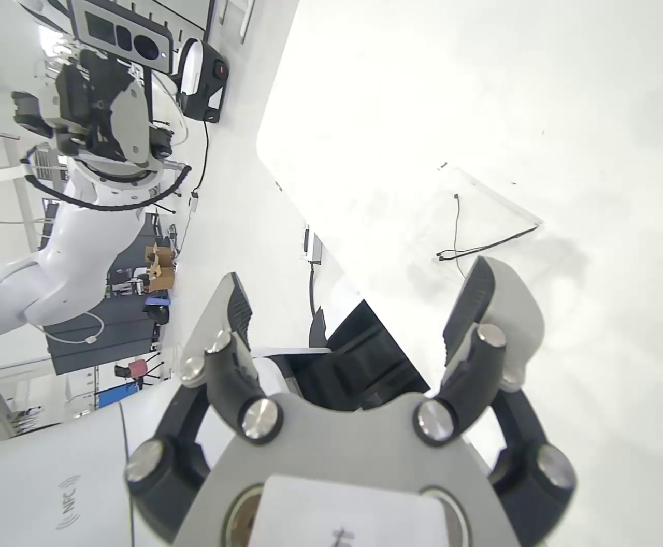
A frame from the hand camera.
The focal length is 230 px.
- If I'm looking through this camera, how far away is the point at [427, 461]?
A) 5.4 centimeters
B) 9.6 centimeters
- A
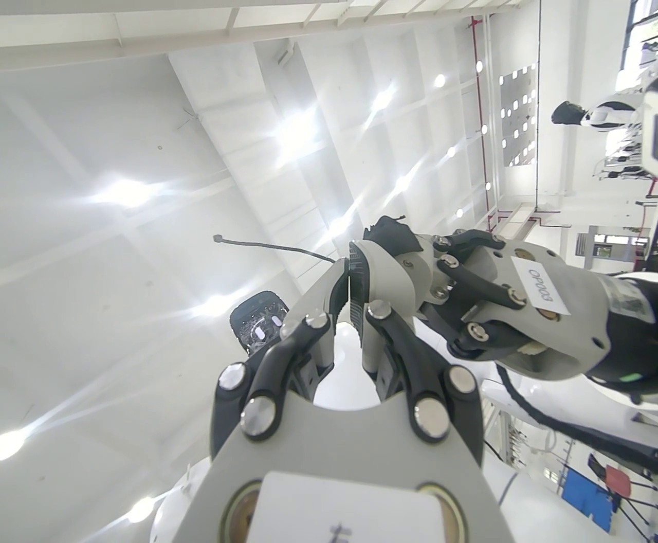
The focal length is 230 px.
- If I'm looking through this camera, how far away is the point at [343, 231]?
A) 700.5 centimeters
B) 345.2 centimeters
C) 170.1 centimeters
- B
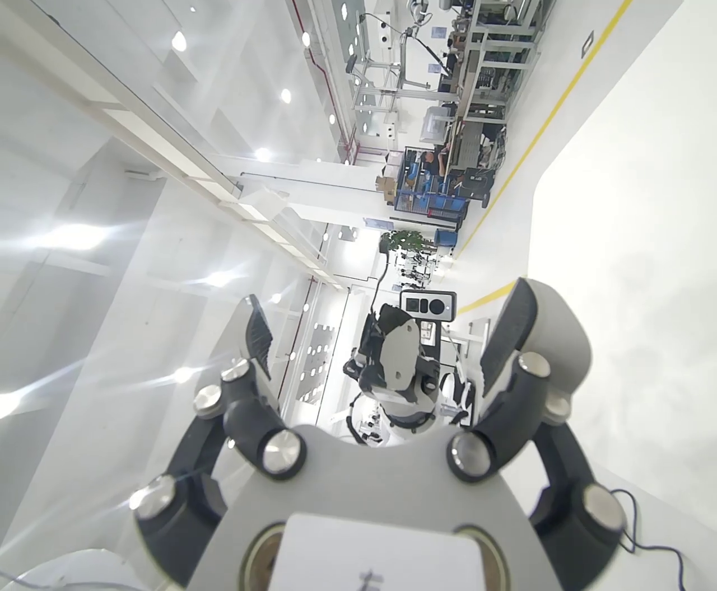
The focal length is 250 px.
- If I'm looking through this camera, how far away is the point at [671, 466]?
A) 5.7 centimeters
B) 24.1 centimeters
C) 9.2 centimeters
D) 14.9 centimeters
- B
